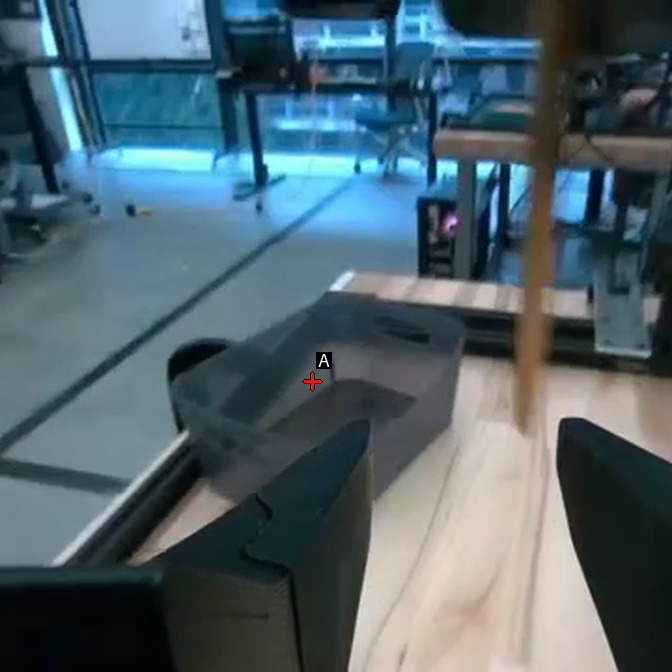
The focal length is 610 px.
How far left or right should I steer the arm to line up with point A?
10.0 cm to the left or so.
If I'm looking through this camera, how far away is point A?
Roughly 54.4 cm from the viewpoint.
